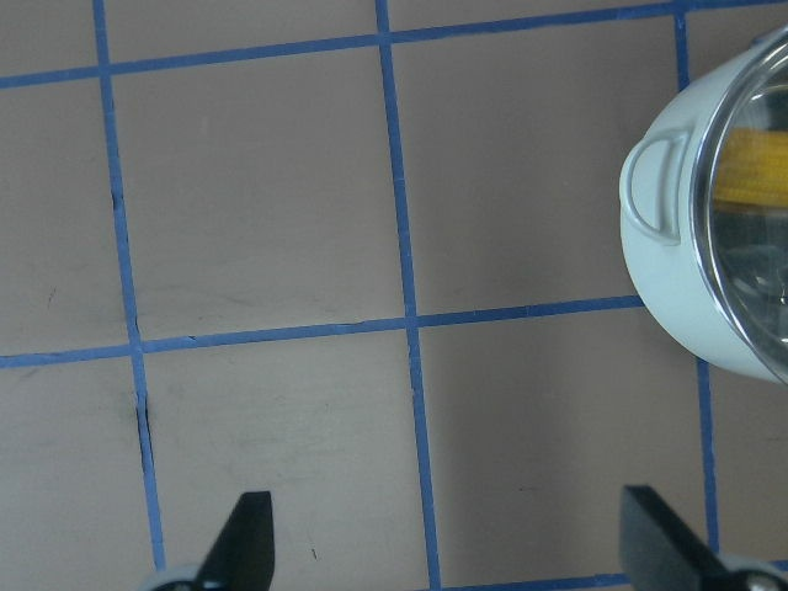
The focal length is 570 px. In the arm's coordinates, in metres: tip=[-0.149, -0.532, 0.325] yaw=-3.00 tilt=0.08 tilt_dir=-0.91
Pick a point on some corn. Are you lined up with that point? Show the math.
Corn: at (754, 160)
Spot straight below the gripper: (428, 352)
Offset right in the image ≈ 0.213 m
Offset up in the image ≈ 0.139 m
Image right, in the arm's axes = (cos(yaw), sin(yaw)) = (cos(-3.00), sin(-3.00)) = (-0.990, -0.141)
Image up, in the arm's axes = (-sin(yaw), cos(yaw)) = (0.141, -0.990)
Move = offset right × image right + offset up × image up = 0.213 × (-0.990, -0.141) + 0.139 × (0.141, -0.990) = (-0.191, -0.168) m
Target = tip + move = (-0.149, -0.532) + (-0.191, -0.168) = (-0.340, -0.700) m
Length of the move = √((-0.191)² + (-0.168)²) = 0.254 m
Lined up (within 0.02 m)? 0.254 ≥ 0.02, so no
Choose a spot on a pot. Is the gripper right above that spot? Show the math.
Pot: at (704, 177)
Spot straight below the gripper: (428, 352)
Offset right in the image ≈ 0.164 m
Offset up in the image ≈ 0.122 m
Image right, in the arm's axes = (cos(yaw), sin(yaw)) = (cos(-3.00), sin(-3.00)) = (-0.990, -0.141)
Image up, in the arm's axes = (-sin(yaw), cos(yaw)) = (0.141, -0.990)
Move = offset right × image right + offset up × image up = 0.164 × (-0.990, -0.141) + 0.122 × (0.141, -0.990) = (-0.145, -0.144) m
Target = tip + move = (-0.149, -0.532) + (-0.145, -0.144) = (-0.294, -0.676) m
Length of the move = √((-0.145)² + (-0.144)²) = 0.204 m
Lined up (within 0.02 m)? 0.204 ≥ 0.02, so no
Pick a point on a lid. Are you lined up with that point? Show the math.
Lid: at (740, 212)
Spot straight below the gripper: (428, 352)
Offset right in the image ≈ 0.223 m
Offset up in the image ≈ 0.109 m
Image right, in the arm's axes = (cos(yaw), sin(yaw)) = (cos(-3.00), sin(-3.00)) = (-0.990, -0.141)
Image up, in the arm's axes = (-sin(yaw), cos(yaw)) = (0.141, -0.990)
Move = offset right × image right + offset up × image up = 0.223 × (-0.990, -0.141) + 0.109 × (0.141, -0.990) = (-0.205, -0.139) m
Target = tip + move = (-0.149, -0.532) + (-0.205, -0.139) = (-0.354, -0.671) m
Length of the move = √((-0.205)² + (-0.139)²) = 0.248 m
Lined up (within 0.02 m)? 0.248 ≥ 0.02, so no
